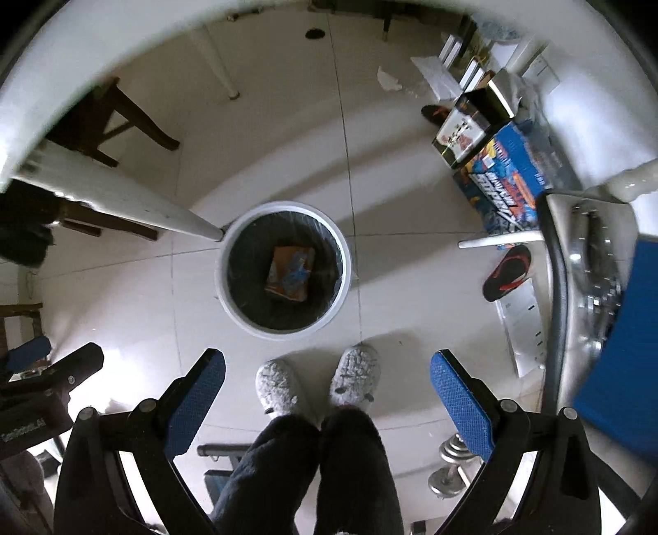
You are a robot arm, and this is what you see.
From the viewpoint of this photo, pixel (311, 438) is 50.8cm away.
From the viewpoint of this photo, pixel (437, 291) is 68.4cm away.
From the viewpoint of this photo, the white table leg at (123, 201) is 29.7cm away.
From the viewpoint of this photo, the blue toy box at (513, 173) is 43.4cm away.
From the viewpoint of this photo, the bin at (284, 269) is 59.2cm away.
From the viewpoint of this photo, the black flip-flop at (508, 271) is 65.2cm away.
